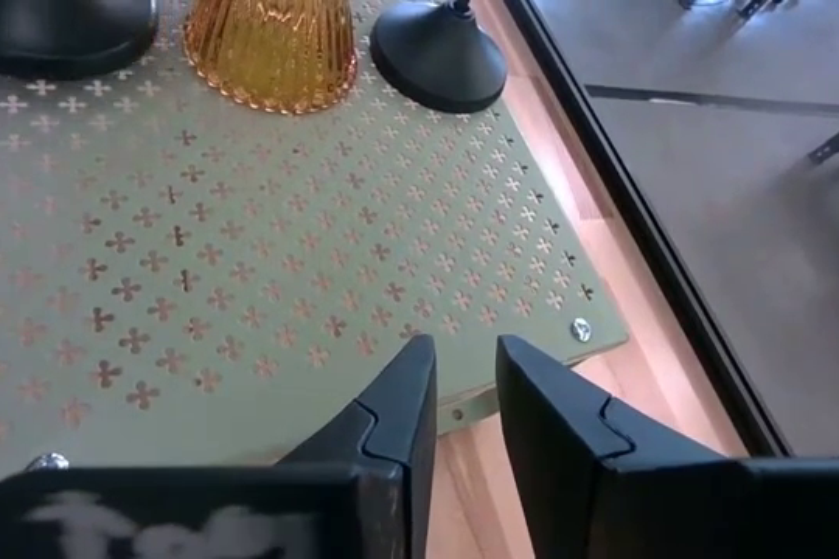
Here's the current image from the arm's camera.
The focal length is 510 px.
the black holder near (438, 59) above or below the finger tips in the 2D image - above
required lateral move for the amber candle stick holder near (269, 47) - left
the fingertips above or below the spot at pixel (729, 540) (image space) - above
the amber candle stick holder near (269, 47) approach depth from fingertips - 106 mm
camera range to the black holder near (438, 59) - 225 mm
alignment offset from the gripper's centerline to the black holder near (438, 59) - left: 6 mm, up: 68 mm
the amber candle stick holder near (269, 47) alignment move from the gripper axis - left: 69 mm, up: 70 mm
